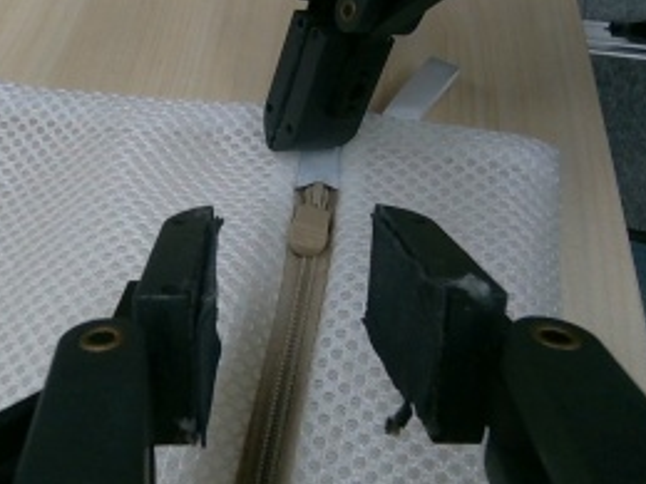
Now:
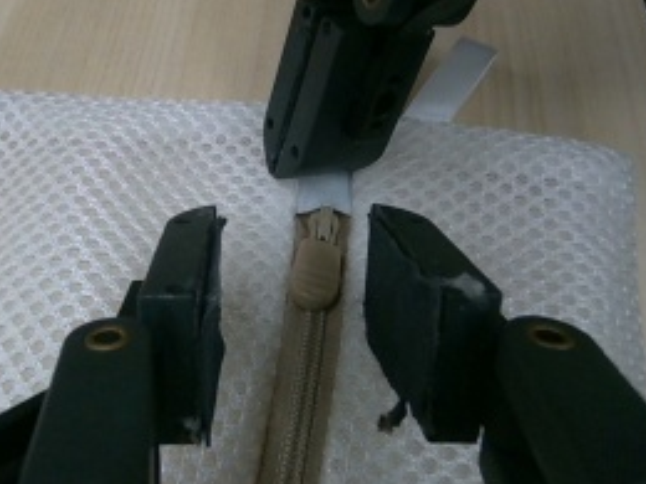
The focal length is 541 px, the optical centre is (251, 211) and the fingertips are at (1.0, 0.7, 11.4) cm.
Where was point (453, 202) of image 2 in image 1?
[417, 178]
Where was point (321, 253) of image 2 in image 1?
[314, 214]
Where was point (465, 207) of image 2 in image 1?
[427, 182]
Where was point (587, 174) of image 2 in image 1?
[522, 160]
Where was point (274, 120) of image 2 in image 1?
[273, 105]
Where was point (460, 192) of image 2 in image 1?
[423, 171]
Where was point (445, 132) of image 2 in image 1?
[414, 127]
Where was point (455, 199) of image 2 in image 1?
[419, 176]
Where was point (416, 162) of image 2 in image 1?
[390, 148]
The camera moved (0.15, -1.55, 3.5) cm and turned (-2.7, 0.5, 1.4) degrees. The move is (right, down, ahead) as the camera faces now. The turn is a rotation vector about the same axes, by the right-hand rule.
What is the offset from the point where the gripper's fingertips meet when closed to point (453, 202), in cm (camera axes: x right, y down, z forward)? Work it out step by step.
Match in image 1: (417, 178)
Lens distortion: small
Without the rotation = (417, 178) rotated by (2.7, -0.5, -1.4) degrees = (411, 148)
Shift in y = 148 - 202 = -54 px
Pixels from centre = 148 - 211 = -63 px
Depth = (focal length * move down - pixels from centre * move ahead) / shift = (541 * (-1.55) - (-63) * 3.5) / (-54) = (-838.55 - (-220.5)) / (-54) = -618.05 / (-54) = 11.4 cm
Right of the camera = (x - centre x) * depth / focal length = (453 - 251) * 11.4 / 541 = 4.3 cm
Down from the camera = (y - centre y) * depth / focal length = (202 - 211) * 11.4 / 541 = -0.2 cm
Offset = (right, down, depth) - fingertips = (4.3, -0.2, 11.4) - (1.0, 0.7, 11.4) = (3.3, -0.9, 0.0) cm
Would closing now pinch that exact spot? maybe
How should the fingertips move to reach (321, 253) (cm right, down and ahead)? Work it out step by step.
Match in image 1: (314, 214)
Lens distortion: small
Without the rotation = (314, 214) rotated by (2.7, -0.5, -1.4) degrees = (309, 187)
Shift in y = 187 - 253 = -66 px
Pixels from centre = 187 - 211 = -24 px
Depth = (focal length * move down - pixels from centre * move ahead) / shift = (541 * (-1.55) - (-24) * 3.5) / (-66) = (-838.55 - (-84)) / (-66) = -754.55 / (-66) = 11.4 cm
Right of the camera = (x - centre x) * depth / focal length = (321 - 251) * 11.4 / 541 = 1.5 cm
Down from the camera = (y - centre y) * depth / focal length = (253 - 211) * 11.4 / 541 = 0.9 cm
Offset = (right, down, depth) - fingertips = (1.5, 0.9, 11.4) - (1.0, 0.7, 11.4) = (0.5, 0.2, 0.0) cm
Would closing now pinch that exact spot? yes
